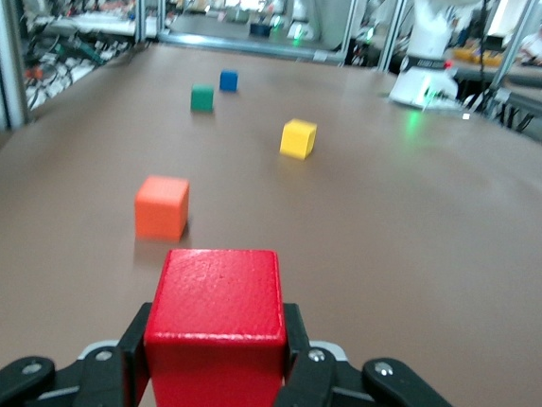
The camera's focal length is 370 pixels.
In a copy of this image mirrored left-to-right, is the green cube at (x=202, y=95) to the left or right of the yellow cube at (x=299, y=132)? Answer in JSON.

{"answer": "right"}

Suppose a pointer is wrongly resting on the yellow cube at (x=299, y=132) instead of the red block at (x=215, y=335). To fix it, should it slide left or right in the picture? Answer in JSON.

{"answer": "left"}

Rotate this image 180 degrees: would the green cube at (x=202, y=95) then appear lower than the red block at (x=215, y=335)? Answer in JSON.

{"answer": "yes"}

